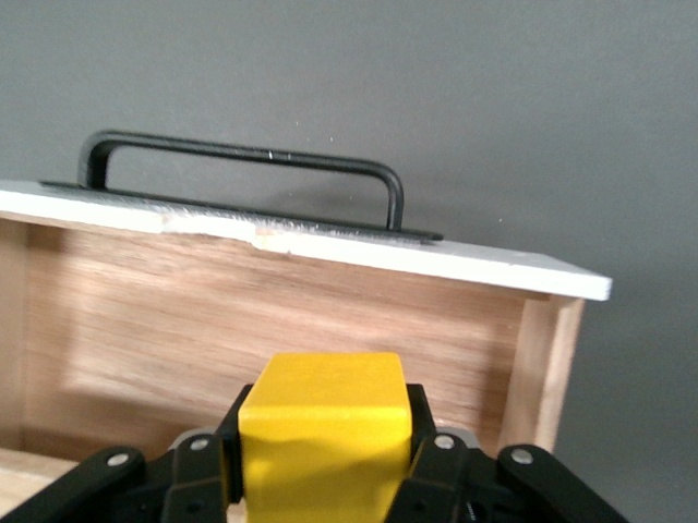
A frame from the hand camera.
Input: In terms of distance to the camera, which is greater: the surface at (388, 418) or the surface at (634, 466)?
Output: The surface at (634, 466)
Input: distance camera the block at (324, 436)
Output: Around 11.5 centimetres
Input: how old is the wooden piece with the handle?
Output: Can't tell from a photo.
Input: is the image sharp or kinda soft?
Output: It's a bit soft and grainy, but the main shapes are still clear.
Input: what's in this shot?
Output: A black gripper with a yellow block between its fingers, in front of a wooden drawer with a white front edge and a black handle, against a grey background.
